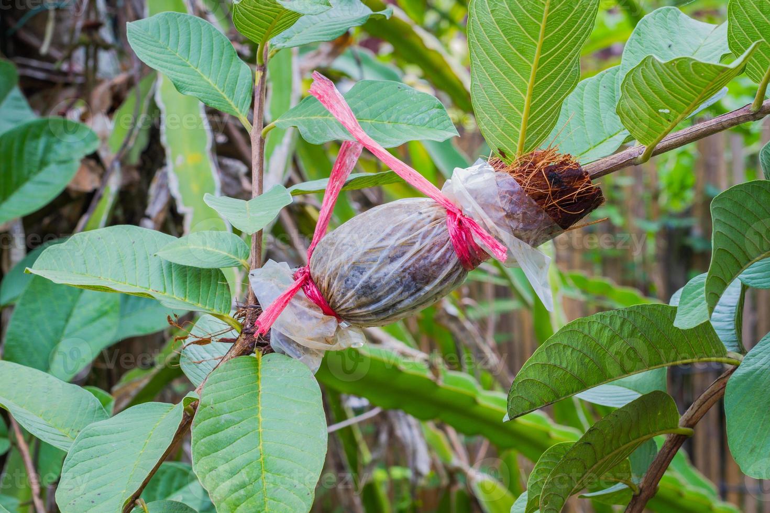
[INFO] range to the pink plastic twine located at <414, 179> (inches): 16.0
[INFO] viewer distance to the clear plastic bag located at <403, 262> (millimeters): 397
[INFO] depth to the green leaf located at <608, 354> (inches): 16.8
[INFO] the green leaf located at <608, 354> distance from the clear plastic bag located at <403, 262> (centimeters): 12.3
